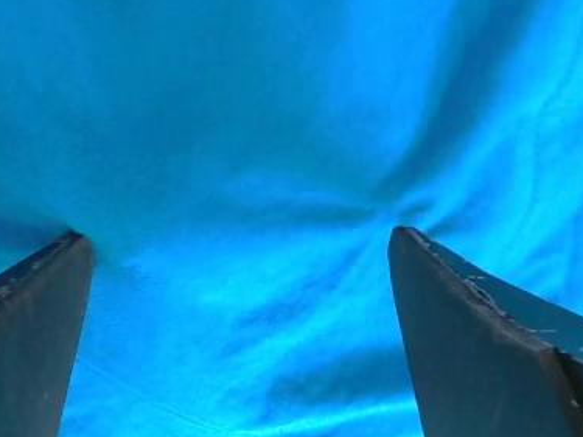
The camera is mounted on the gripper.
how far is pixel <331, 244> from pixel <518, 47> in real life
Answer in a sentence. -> It comes to 6.3 cm.
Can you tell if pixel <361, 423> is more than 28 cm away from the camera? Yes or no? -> No.
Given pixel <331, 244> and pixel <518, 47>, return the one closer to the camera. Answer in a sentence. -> Pixel <518, 47> is nearer.
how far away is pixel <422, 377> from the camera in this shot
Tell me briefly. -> About 13.1 cm from the camera.
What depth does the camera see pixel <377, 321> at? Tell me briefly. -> Depth: 17.3 cm.
